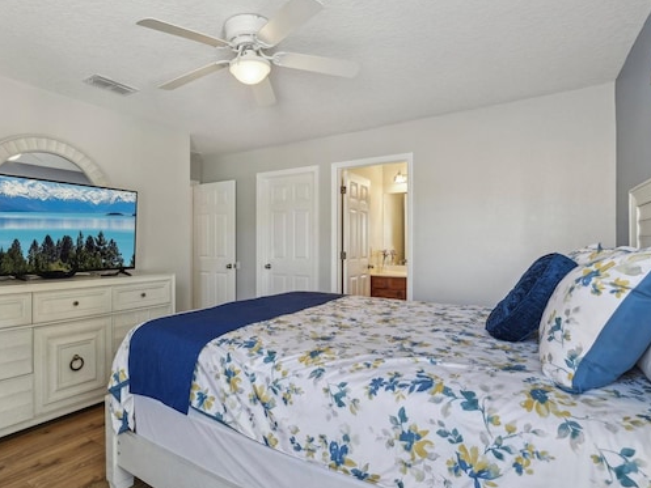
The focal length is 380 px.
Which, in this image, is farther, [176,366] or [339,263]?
[339,263]

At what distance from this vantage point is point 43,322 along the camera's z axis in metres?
2.35

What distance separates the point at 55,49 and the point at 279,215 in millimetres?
2726

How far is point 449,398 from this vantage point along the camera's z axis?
42.9 inches

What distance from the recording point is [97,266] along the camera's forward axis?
2987 mm

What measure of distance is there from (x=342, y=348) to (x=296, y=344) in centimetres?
19

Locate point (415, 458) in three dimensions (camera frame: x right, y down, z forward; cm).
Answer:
(25, 61, 109)

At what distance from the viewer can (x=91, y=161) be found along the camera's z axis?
10.2 feet

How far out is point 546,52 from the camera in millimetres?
2627

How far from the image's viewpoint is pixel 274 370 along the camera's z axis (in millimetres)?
1359

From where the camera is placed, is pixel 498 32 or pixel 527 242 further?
pixel 527 242

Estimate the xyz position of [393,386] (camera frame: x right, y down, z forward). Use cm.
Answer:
(20, 43, 117)

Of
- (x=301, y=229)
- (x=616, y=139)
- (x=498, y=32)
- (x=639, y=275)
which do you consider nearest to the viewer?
(x=639, y=275)

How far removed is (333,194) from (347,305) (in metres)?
2.03

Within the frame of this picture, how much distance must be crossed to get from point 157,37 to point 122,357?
183 centimetres

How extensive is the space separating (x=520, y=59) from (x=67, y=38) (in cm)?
287

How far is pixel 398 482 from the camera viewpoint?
111 cm

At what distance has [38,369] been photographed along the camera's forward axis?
2320mm

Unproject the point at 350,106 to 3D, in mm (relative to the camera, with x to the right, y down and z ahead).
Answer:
(203, -1207, 3419)

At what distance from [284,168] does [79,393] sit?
3076mm

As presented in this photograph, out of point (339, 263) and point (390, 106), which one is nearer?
point (390, 106)

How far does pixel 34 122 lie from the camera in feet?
9.09

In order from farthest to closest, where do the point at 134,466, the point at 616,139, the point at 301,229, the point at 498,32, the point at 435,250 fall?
the point at 301,229
the point at 435,250
the point at 616,139
the point at 498,32
the point at 134,466
